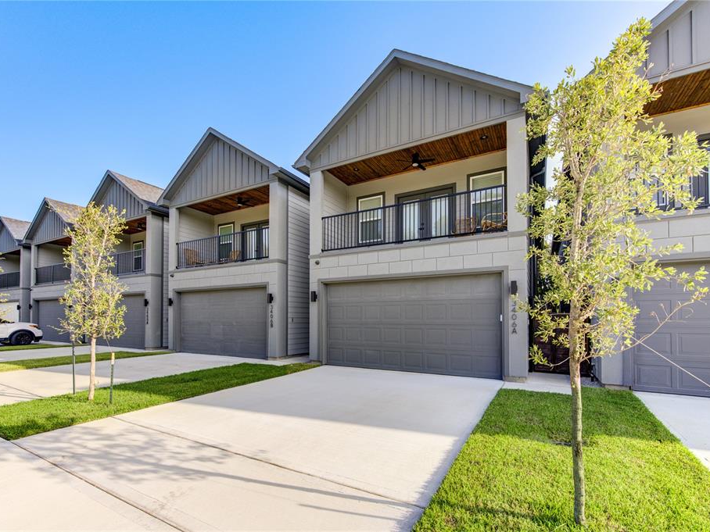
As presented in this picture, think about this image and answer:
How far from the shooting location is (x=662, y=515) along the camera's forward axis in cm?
256

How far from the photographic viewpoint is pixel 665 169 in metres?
2.50

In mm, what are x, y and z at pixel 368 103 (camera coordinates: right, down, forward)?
(391, -4663, 9886)

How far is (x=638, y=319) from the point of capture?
21.3ft

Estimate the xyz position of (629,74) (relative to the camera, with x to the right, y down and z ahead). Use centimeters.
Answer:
(204, -143, 255)

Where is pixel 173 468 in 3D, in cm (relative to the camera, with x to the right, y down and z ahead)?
(-181, 203, 347)

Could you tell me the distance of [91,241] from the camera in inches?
241

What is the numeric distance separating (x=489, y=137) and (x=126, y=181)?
606 inches

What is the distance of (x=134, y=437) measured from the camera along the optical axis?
4.30m

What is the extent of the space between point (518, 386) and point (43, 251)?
24.3 metres

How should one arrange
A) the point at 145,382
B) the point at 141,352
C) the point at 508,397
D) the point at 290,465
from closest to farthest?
the point at 290,465
the point at 508,397
the point at 145,382
the point at 141,352

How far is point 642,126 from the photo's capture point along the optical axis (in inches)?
310

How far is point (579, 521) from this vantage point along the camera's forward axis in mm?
2451

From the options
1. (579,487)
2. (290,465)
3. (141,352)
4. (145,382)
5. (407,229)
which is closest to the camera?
(579,487)

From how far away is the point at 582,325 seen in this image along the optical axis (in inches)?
105

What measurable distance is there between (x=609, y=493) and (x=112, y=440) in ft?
17.1

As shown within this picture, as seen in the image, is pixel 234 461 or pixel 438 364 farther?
pixel 438 364

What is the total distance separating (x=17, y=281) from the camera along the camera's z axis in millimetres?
20997

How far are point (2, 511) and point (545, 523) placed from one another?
13.8 ft

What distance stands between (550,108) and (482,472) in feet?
10.8

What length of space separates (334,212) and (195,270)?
19.9 feet
